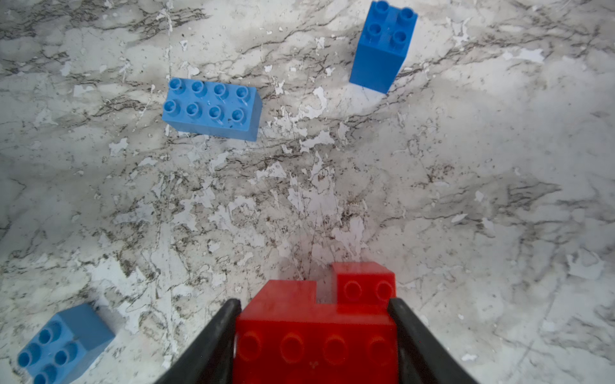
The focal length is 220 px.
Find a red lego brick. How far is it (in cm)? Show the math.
Position in the image: (364, 282)
Opposite edges: (332, 285), (395, 284)
Apparent size = sqrt((395 - 332)**2 + (285 - 284)**2) = 63 px
Real size ~ 3.1 cm
Depth = focal length * real size / apparent size = 220 * 3.1 / 63 = 10.8 cm
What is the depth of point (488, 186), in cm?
16.0
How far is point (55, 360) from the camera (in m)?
0.13
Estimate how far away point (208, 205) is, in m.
0.16
